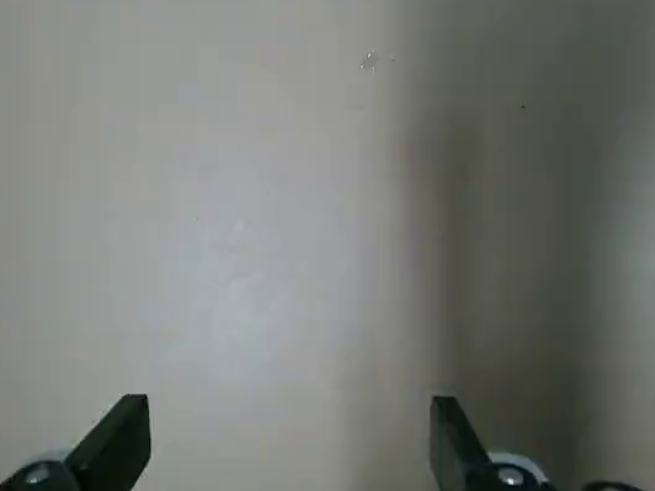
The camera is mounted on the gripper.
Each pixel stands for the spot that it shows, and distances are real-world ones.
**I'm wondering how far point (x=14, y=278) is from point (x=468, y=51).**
Approx. 24.1 in

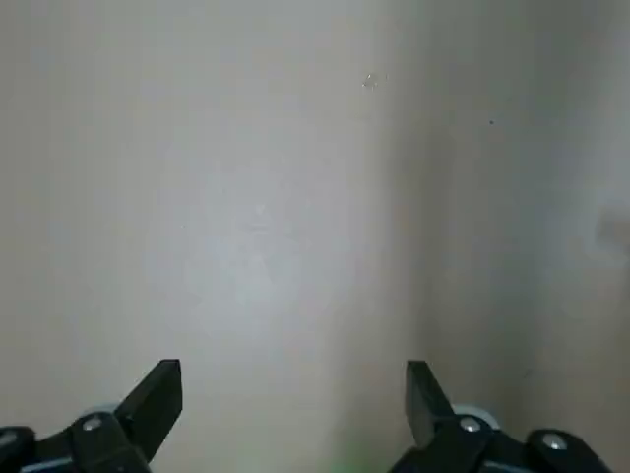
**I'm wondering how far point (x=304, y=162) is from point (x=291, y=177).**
Approx. 1.2 in

